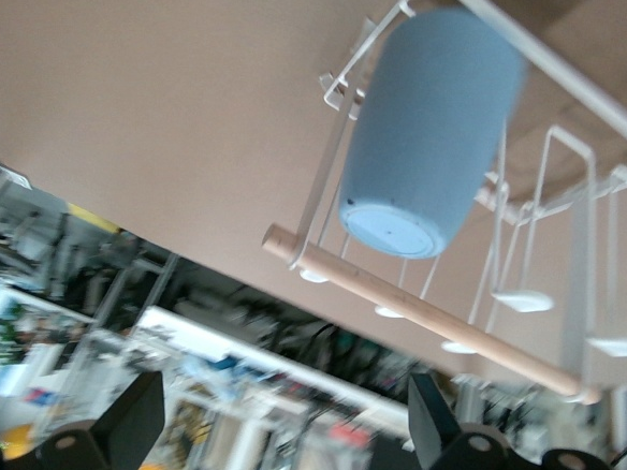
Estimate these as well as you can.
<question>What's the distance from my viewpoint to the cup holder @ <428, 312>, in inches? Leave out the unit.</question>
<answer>9.5</answer>
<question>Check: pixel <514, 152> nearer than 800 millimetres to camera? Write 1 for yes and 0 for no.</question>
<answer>1</answer>
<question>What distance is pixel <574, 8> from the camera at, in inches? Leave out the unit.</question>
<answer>9.4</answer>
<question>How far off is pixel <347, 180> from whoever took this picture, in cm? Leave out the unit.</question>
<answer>19.5</answer>
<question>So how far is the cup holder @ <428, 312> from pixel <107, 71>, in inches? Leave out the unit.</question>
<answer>15.4</answer>
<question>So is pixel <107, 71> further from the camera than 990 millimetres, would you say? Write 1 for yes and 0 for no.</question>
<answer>0</answer>
